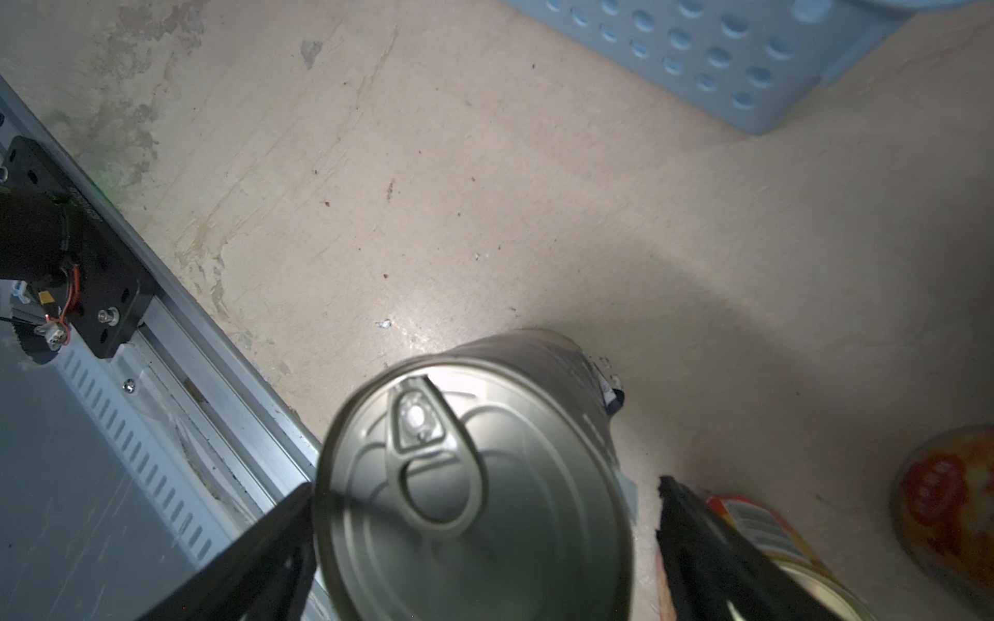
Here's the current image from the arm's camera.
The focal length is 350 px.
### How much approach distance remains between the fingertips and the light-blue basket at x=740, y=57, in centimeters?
7.9

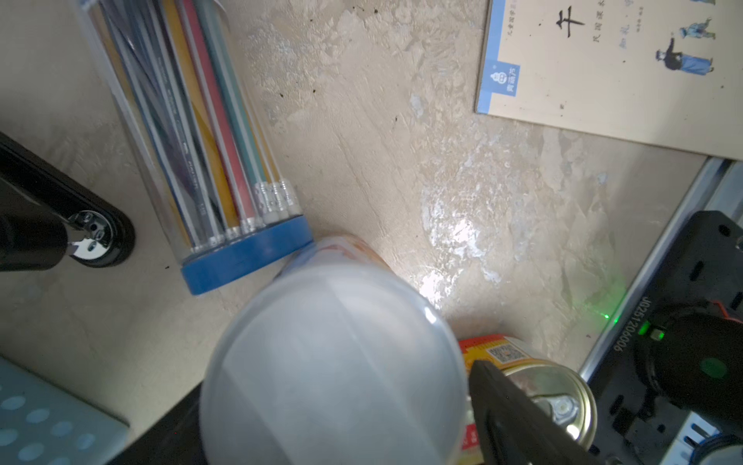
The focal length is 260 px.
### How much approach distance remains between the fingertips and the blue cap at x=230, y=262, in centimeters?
2.5

